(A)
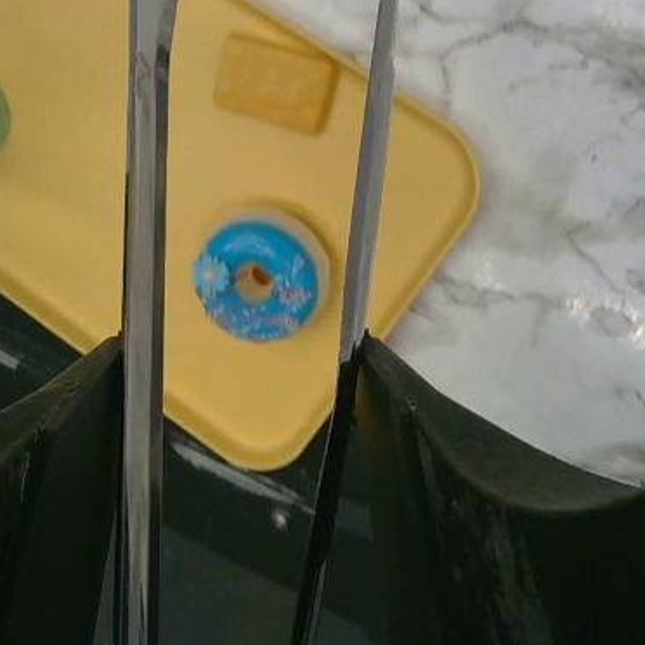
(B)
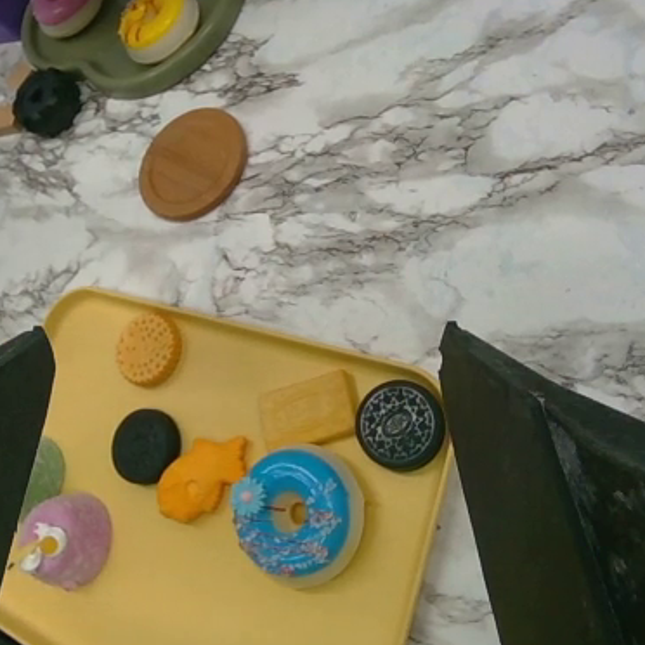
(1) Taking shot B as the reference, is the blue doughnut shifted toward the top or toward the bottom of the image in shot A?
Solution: Toward the top
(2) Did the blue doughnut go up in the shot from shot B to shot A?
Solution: Yes
